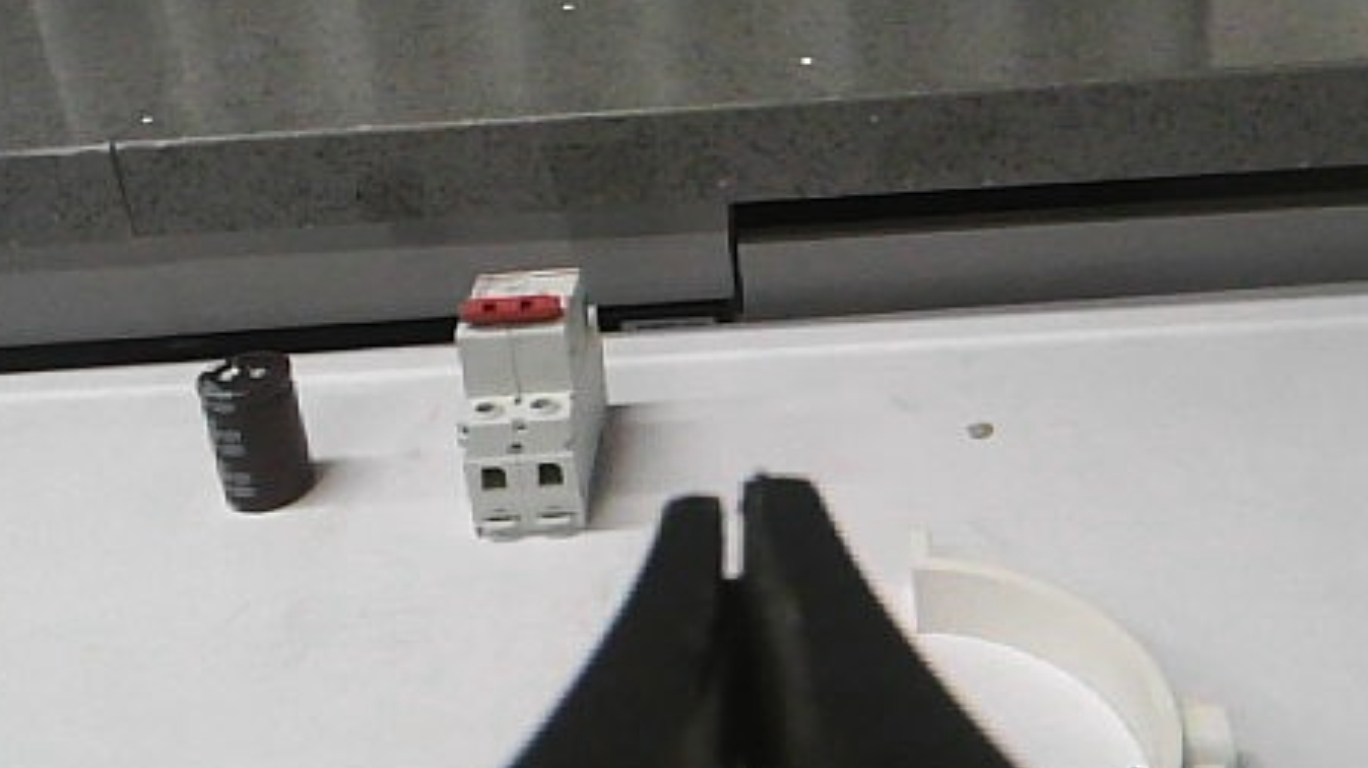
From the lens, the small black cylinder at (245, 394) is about 49.3 centimetres away.
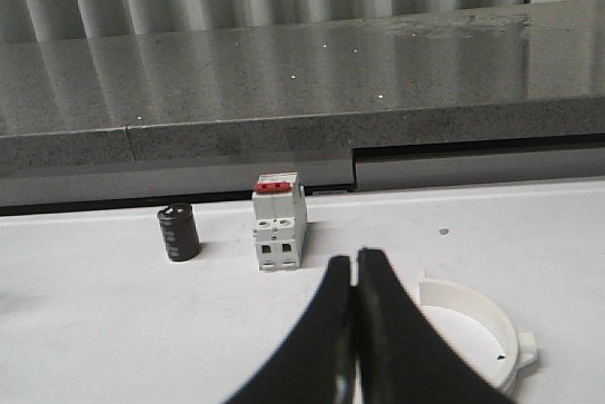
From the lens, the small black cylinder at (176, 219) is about 49.3 centimetres away.
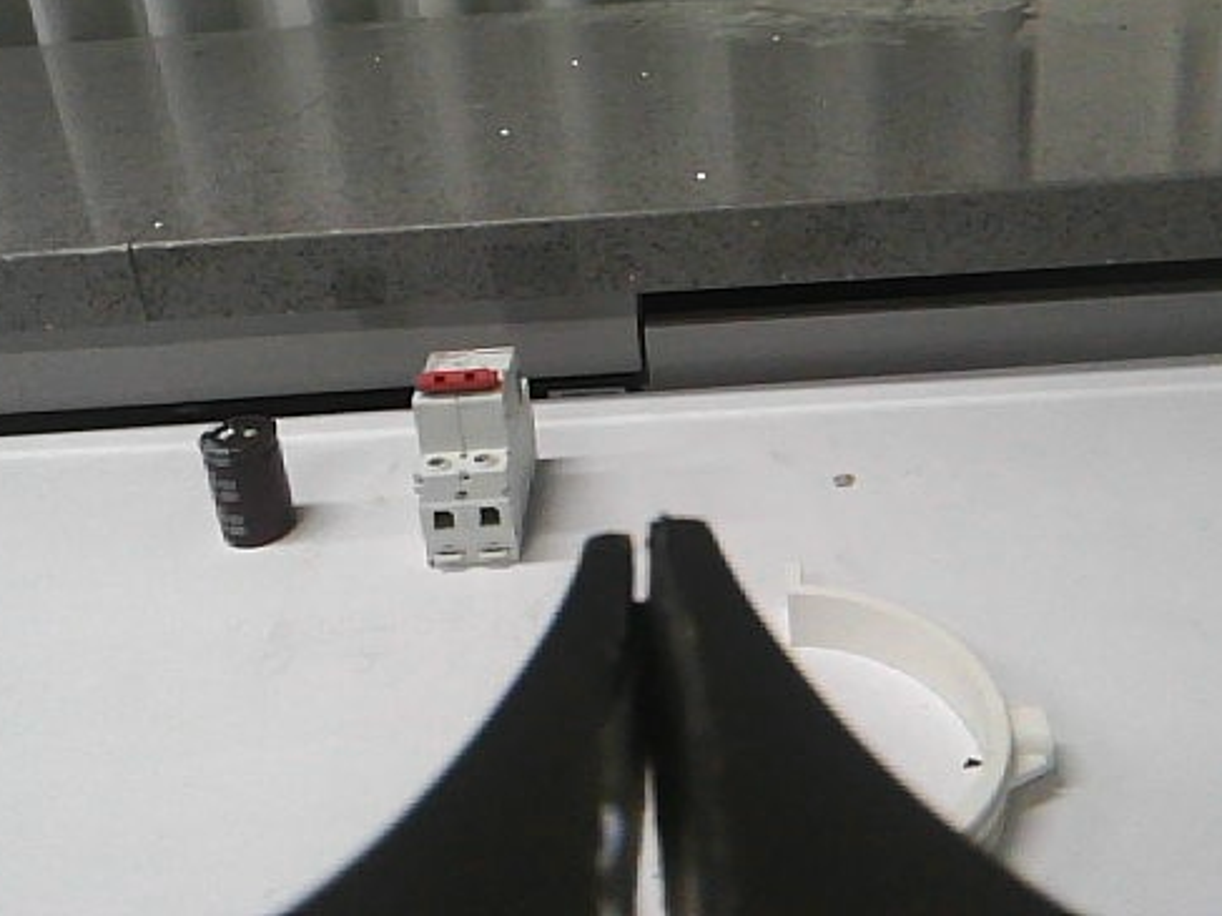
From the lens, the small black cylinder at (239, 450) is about 49.3 centimetres away.
